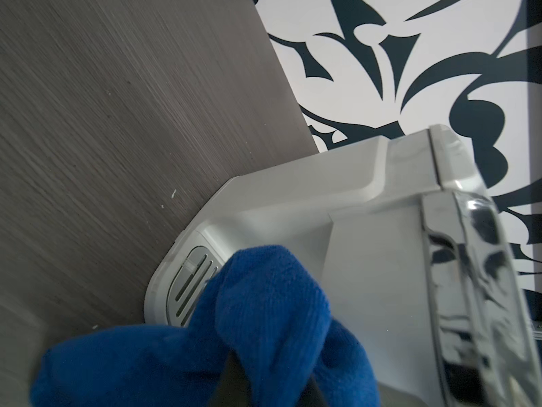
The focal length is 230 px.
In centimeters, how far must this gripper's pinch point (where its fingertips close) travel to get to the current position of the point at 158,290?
12.7

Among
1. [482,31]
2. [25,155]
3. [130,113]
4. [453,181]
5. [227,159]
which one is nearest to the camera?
[453,181]

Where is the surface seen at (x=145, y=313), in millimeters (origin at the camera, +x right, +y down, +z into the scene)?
(-106, 86, 190)

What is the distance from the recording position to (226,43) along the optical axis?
13.43 inches

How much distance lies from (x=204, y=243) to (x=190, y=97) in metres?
0.167

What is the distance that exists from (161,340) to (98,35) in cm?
24.4

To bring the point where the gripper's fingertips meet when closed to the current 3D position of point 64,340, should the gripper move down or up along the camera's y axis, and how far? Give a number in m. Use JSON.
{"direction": "down", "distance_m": 0.039}

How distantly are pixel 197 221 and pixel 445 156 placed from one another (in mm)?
208

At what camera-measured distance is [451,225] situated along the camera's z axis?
4.36 inches

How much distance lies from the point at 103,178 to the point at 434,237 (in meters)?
0.231

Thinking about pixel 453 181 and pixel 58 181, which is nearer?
pixel 453 181

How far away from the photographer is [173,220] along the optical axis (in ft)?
0.748

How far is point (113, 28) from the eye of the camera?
0.676 ft

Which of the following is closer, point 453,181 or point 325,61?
point 453,181

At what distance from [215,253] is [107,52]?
8.08 inches

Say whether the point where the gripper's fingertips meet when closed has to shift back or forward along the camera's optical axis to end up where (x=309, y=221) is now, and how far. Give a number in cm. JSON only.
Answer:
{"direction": "forward", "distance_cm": 7.9}

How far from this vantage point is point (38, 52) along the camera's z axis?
0.159 metres

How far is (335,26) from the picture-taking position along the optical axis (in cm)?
42.6

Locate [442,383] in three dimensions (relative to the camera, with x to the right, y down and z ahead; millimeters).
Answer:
(56, 56, 79)

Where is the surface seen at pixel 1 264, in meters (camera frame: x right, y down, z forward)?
(-0.165, 0.035, 0.133)

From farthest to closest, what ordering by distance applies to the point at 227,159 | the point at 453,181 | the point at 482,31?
the point at 482,31
the point at 227,159
the point at 453,181

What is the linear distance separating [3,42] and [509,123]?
70.1 cm

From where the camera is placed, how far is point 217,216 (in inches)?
8.71

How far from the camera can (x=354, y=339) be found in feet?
0.265

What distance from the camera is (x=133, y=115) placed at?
0.211 m

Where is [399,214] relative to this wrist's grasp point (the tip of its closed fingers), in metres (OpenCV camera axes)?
(0.079, -0.041, 0.040)

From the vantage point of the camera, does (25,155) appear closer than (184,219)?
Yes
